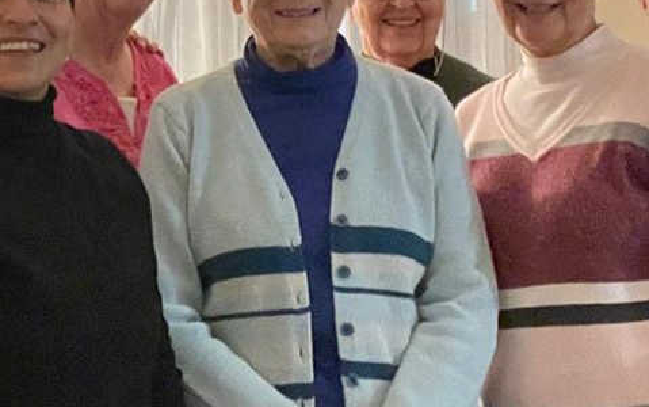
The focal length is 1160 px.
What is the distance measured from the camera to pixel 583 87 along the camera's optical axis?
5.27 ft

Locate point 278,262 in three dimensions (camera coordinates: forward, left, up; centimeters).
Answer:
(142, 6, -7)

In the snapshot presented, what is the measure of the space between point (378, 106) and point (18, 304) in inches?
22.3

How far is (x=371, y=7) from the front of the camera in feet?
7.53

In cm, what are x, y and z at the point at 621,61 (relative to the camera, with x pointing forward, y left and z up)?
(160, -40, 19)

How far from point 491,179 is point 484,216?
5cm

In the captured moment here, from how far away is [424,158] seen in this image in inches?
59.7

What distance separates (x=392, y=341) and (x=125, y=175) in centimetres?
39

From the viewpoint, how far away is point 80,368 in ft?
4.01

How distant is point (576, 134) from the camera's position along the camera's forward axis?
156 centimetres

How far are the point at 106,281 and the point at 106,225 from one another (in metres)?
0.07

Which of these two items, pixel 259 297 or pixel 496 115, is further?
pixel 496 115

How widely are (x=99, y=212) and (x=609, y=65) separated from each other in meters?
0.74

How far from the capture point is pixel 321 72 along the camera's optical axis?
1520 mm

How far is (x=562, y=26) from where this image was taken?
1.63m

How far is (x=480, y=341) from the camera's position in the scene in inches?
57.8

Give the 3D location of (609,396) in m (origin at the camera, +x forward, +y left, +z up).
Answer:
(1.49, -0.36, -0.24)

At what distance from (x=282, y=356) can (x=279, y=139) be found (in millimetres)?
280

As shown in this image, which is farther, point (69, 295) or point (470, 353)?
point (470, 353)

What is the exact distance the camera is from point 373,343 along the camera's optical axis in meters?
1.43
